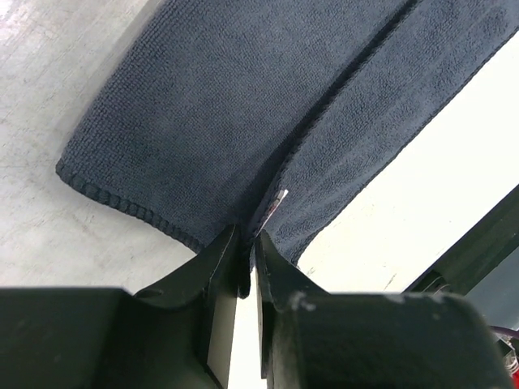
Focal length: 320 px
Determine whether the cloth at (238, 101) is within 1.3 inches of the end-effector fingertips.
no
